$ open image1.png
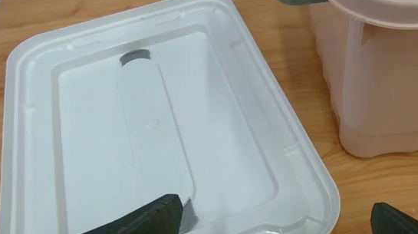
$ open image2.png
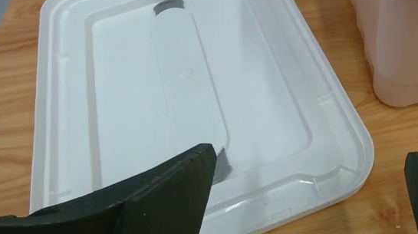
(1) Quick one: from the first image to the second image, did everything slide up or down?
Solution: Up
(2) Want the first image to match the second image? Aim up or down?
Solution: Down
